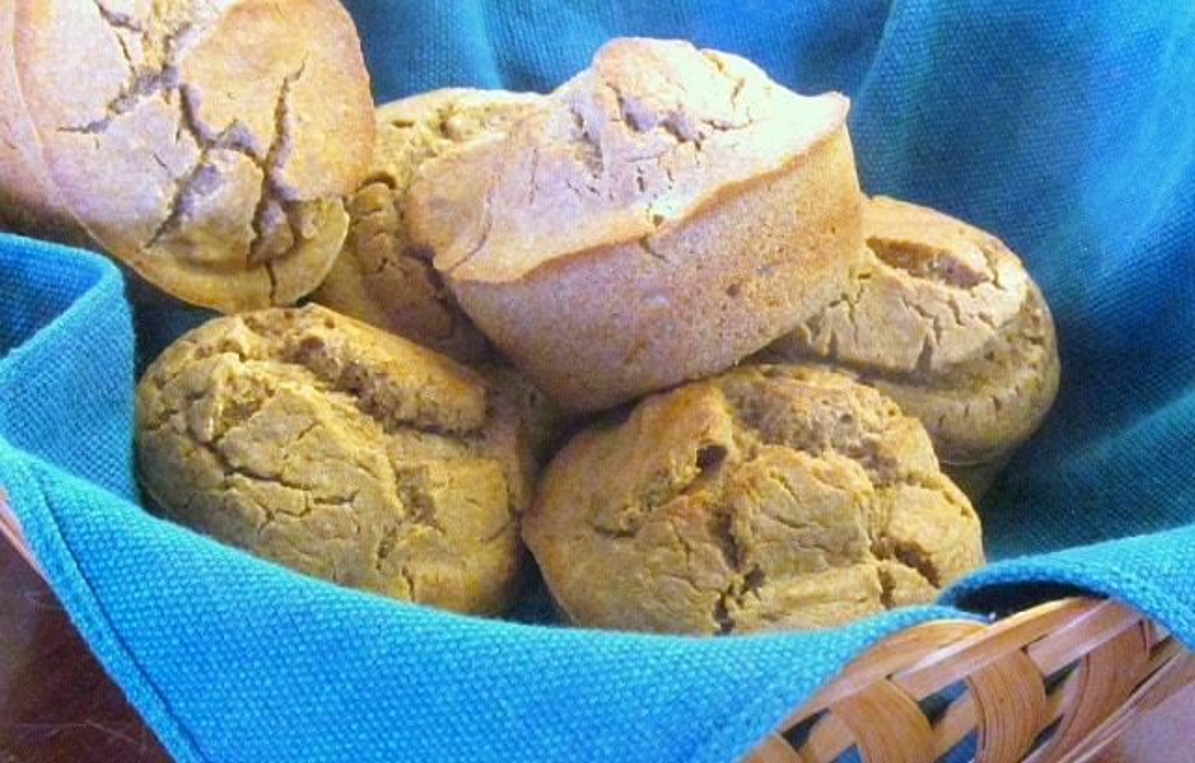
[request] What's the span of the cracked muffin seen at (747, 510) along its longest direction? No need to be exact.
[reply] About 7 centimeters.
